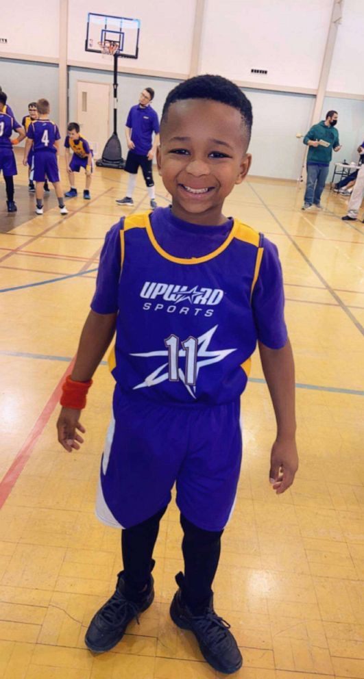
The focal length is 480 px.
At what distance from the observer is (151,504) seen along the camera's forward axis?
1.32 metres

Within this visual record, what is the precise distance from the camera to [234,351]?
119 centimetres

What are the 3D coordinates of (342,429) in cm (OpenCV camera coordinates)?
(89, 50, 267)

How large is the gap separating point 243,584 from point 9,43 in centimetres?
1720

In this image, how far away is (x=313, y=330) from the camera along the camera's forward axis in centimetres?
397

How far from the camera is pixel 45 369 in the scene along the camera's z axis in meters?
2.98

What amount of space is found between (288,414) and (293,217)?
8.20 m

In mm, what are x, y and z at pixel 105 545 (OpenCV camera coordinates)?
(-289, 785, 1819)

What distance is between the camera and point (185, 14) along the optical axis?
46.5 feet

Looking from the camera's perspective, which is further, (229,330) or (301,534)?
(301,534)

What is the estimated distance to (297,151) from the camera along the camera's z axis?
15516 millimetres

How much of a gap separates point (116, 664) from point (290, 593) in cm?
65

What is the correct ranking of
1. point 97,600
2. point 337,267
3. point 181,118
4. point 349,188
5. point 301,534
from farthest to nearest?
point 349,188
point 337,267
point 301,534
point 97,600
point 181,118

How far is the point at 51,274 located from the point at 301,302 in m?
2.42

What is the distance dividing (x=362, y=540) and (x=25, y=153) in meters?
7.46

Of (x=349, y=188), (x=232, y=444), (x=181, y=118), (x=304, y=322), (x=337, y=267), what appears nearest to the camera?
(x=181, y=118)

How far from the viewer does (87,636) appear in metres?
1.48

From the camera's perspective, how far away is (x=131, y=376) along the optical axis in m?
1.23

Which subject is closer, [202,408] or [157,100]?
[202,408]

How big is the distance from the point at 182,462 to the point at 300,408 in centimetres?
174

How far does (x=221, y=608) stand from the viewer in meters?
1.64

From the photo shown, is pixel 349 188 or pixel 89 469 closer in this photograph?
pixel 89 469

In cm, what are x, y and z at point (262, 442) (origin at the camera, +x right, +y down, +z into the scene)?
(42, 54, 250)
